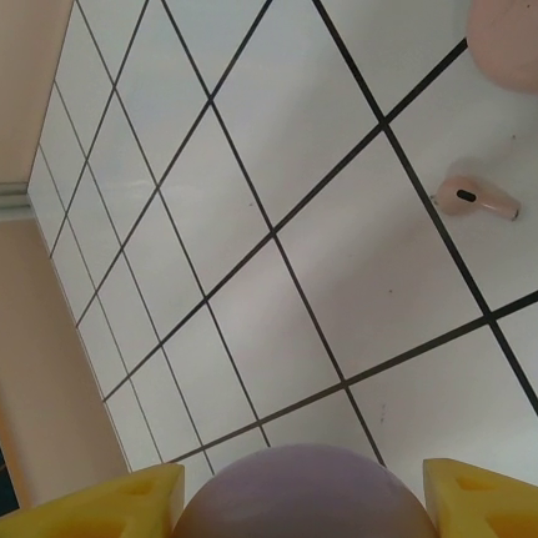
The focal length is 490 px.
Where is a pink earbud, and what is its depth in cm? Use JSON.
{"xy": [461, 194], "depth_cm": 19.2}
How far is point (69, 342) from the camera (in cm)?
64.9
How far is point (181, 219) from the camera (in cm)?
37.7
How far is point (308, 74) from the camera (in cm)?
25.4
